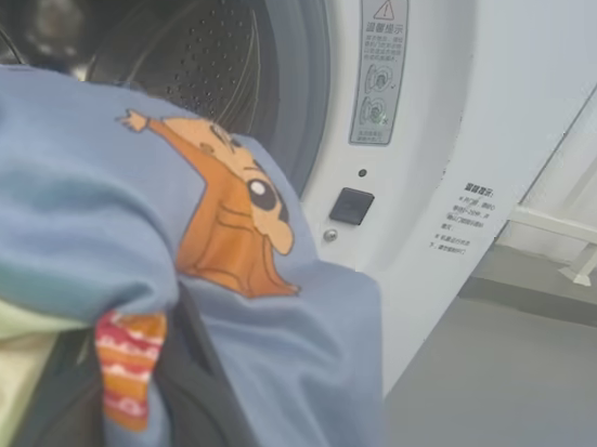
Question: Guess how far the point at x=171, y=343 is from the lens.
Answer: about 8 centimeters

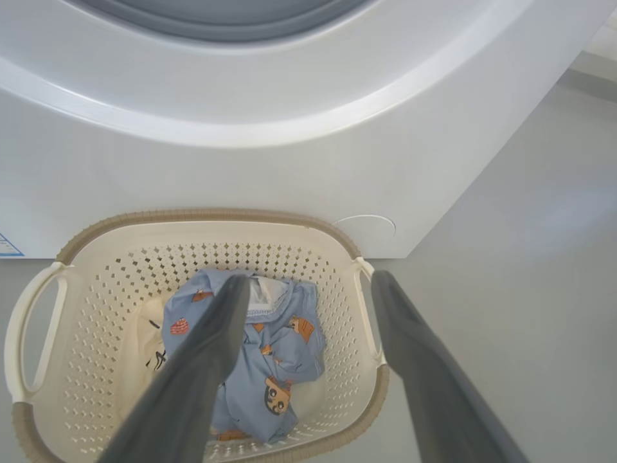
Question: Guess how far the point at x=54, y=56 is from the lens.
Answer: about 21 centimeters

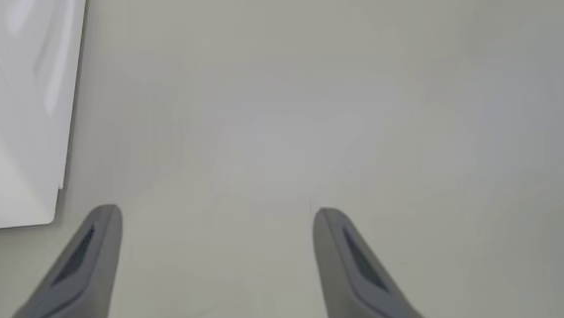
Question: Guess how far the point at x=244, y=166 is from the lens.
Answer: about 47 centimeters

